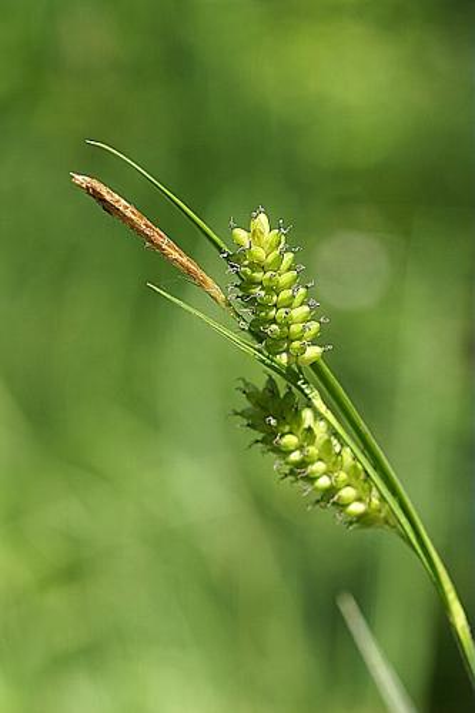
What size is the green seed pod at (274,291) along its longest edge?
I'd guess 0.018 m.
